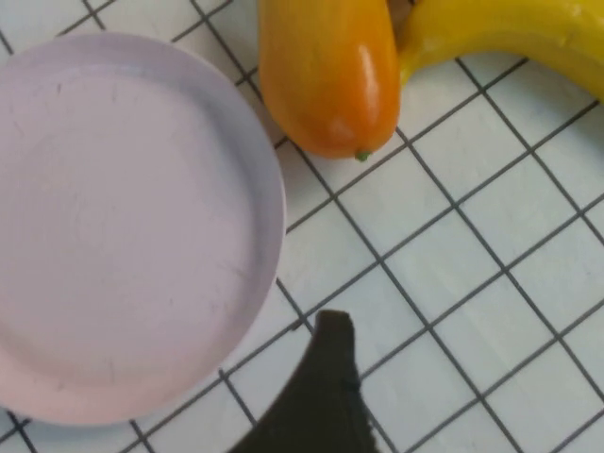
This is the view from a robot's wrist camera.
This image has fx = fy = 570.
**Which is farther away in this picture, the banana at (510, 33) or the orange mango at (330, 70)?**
I think the banana.

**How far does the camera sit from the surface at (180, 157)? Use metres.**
Close to 0.302 m.

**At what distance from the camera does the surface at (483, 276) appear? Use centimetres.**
Close to 28.5 cm.

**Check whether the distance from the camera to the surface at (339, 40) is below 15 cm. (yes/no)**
No.

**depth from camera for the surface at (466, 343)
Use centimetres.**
It's roughly 28.0 cm from the lens.

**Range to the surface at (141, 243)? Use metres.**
0.296 m, roughly.

